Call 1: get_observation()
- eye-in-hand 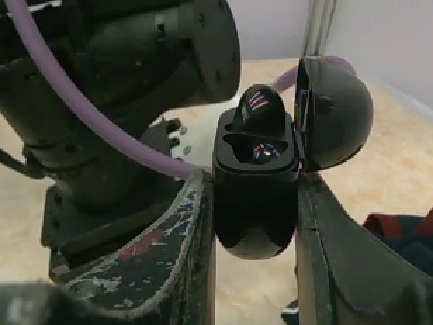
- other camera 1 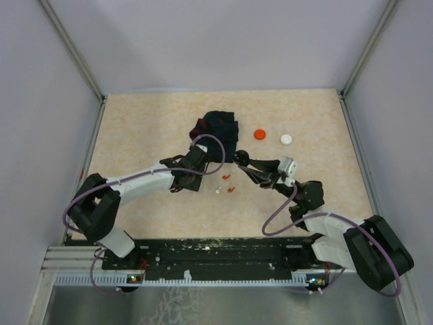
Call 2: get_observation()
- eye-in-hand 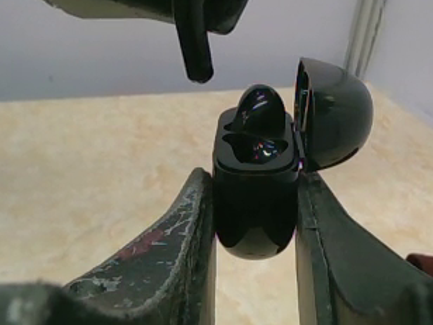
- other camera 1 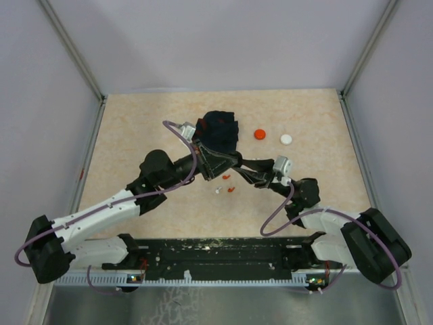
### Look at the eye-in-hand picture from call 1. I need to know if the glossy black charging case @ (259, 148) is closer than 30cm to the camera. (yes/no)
Yes.

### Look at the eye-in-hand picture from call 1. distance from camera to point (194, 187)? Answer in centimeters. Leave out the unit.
13.2

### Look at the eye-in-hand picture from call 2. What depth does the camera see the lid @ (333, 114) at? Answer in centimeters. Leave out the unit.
12.6

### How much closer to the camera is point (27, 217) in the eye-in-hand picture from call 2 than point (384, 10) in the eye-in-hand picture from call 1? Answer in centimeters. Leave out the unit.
30.7

